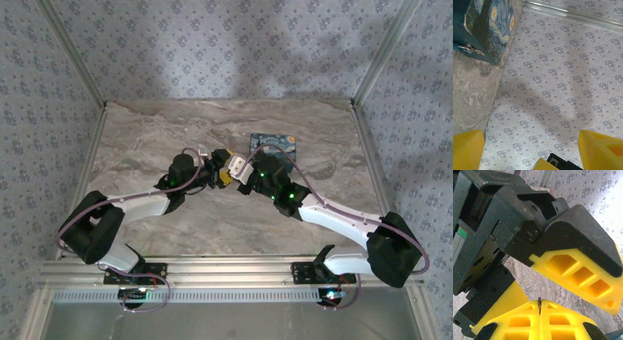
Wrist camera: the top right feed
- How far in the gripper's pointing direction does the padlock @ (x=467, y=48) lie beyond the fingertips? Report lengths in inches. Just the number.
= 6.9
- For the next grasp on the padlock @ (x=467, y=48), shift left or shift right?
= left
